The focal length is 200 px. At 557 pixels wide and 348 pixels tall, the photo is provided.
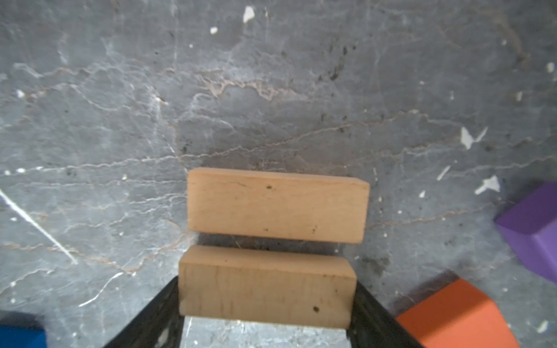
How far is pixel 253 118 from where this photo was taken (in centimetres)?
9.0

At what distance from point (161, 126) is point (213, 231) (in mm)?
52

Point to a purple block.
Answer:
(533, 229)

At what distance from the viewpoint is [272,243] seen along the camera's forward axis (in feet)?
0.323

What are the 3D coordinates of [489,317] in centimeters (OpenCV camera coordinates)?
(9.8, 5.8, 8.5)

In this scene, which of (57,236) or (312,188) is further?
(57,236)

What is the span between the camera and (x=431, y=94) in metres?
0.087

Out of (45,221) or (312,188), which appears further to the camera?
(45,221)

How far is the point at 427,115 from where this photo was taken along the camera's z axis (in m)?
0.088

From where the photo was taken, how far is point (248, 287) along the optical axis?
82 mm

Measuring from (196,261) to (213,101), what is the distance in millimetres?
66

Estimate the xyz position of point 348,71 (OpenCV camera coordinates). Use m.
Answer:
(0.036, -0.043, 0.086)

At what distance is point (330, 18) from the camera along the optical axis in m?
0.084

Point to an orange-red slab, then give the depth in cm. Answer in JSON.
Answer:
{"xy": [457, 316], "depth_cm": 8.6}

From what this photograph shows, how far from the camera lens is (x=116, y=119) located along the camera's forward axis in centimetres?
9.2

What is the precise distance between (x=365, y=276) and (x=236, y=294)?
0.065m

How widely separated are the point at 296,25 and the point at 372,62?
0.120ft

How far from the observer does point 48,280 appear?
0.344ft
